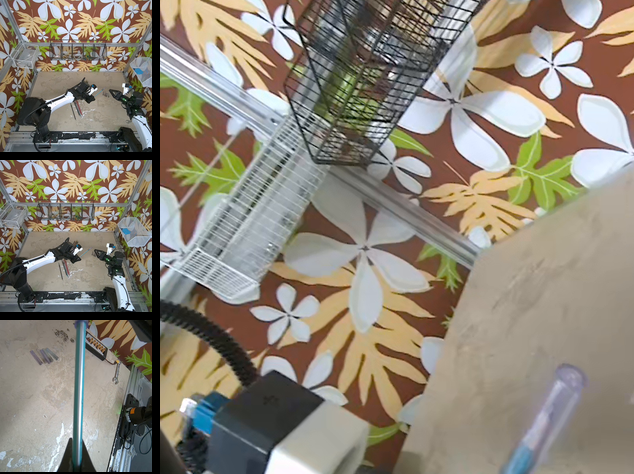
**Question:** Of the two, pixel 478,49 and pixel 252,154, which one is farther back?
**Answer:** pixel 252,154

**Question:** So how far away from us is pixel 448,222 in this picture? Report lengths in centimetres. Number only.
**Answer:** 102.9

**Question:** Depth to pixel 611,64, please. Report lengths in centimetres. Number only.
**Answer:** 55.7

